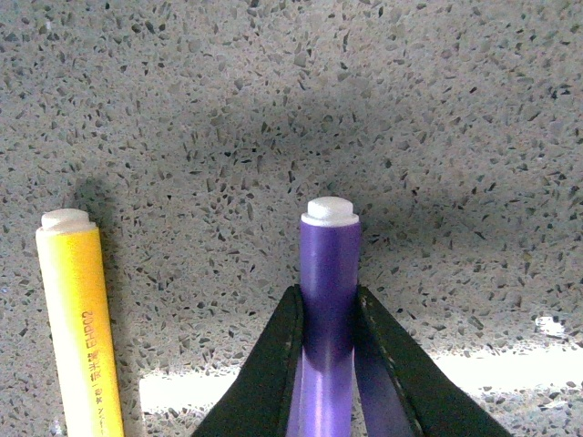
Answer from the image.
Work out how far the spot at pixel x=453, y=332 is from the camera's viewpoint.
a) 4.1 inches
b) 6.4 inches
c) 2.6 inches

a)

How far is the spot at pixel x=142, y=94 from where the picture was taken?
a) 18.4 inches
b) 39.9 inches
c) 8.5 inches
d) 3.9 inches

d)

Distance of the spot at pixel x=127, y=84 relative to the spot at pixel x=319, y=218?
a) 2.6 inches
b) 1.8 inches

a)

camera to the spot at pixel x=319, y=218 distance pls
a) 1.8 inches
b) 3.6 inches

b)

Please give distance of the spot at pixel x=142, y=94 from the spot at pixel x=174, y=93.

0.4 inches

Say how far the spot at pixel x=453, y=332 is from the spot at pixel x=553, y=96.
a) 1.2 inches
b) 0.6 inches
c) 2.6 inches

c)

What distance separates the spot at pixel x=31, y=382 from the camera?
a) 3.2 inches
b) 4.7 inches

b)

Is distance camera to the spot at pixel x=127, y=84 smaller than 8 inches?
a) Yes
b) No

a)

